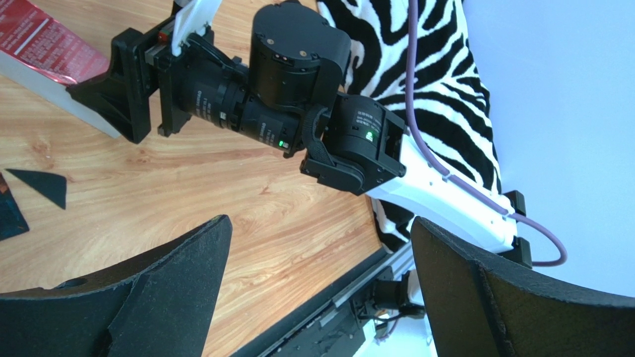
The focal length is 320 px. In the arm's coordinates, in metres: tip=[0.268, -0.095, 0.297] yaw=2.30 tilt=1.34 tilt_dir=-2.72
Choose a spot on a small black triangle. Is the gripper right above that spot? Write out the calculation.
Small black triangle: pixel (47, 182)
Where the gripper would land: (97, 253)
Offset right in the image ~ -0.054 m
Offset up in the image ~ 0.061 m
Image right, in the arm's axes = (cos(yaw), sin(yaw)) = (cos(2.30), sin(2.30)) = (-0.666, 0.746)
Image up, in the arm's axes = (-sin(yaw), cos(yaw)) = (-0.746, -0.666)
Move = offset right * image right + offset up * image up = -0.054 * (-0.666, 0.746) + 0.061 * (-0.746, -0.666) = (-0.010, -0.081) m
Goal = tip + move = (0.268, -0.095) + (-0.010, -0.081) = (0.258, -0.176) m
Distance to move = sqrt((-0.010)**2 + (-0.081)**2) = 0.082 m
Lined up (within 0.02 m)? 0.082 >= 0.02, so no
